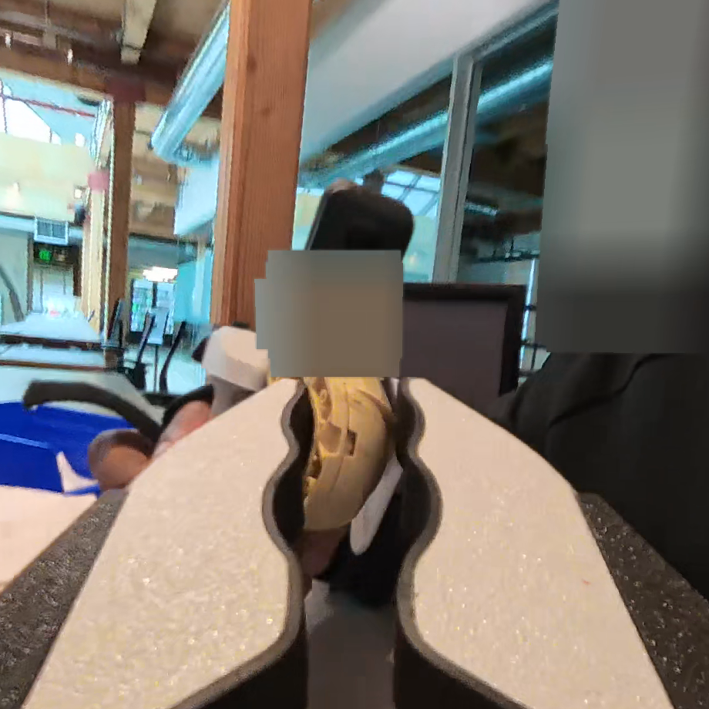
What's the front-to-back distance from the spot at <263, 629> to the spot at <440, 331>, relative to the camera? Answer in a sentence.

The extra depth of the spot at <440, 331> over the spot at <263, 629> is 33.3 inches.

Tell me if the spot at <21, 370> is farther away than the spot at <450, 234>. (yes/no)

No.

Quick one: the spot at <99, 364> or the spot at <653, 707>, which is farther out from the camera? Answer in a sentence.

Depth comparison of the spot at <653, 707> and the spot at <99, 364>: the farther is the spot at <99, 364>.

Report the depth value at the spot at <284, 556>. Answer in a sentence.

The spot at <284, 556> has a depth from the camera of 3.1 inches.

